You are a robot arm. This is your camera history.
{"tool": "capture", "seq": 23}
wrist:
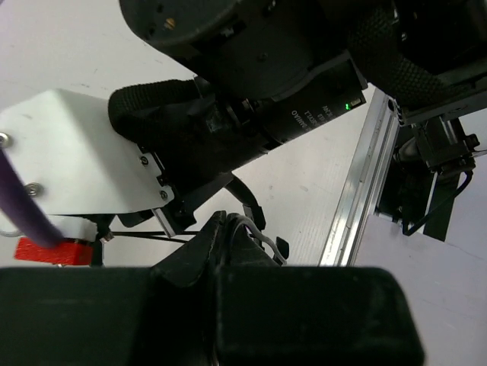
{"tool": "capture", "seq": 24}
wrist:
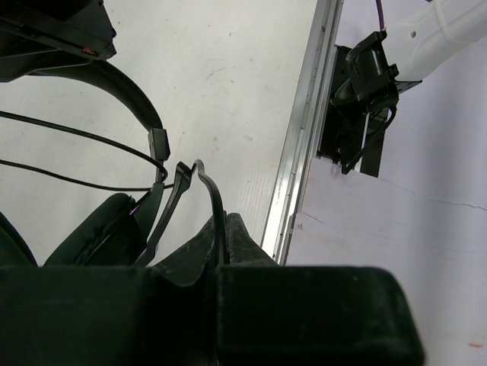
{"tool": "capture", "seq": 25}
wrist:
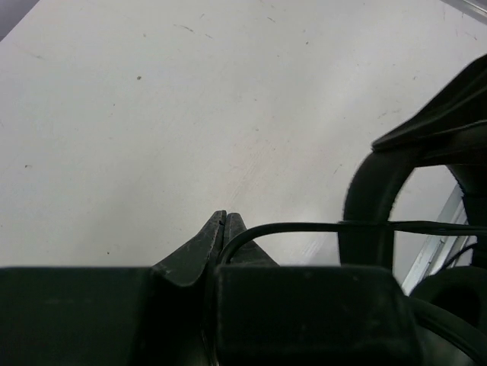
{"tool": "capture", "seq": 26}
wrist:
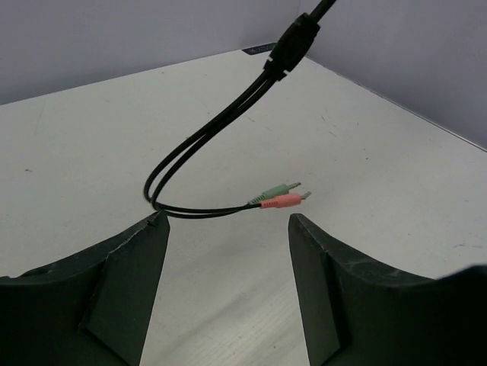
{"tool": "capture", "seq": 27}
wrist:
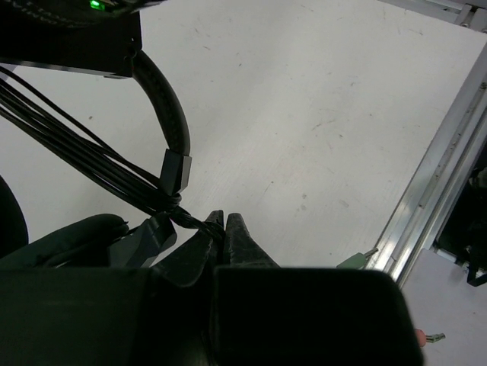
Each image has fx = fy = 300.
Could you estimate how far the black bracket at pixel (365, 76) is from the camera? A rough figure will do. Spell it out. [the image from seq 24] Fifteen inches.
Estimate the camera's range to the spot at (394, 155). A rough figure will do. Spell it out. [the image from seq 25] Seven inches.
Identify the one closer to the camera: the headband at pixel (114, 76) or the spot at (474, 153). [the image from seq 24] The headband at pixel (114, 76).
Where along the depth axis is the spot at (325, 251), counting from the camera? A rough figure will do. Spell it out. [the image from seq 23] Eighteen inches.
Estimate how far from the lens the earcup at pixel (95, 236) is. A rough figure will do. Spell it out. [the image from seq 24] Eight inches.
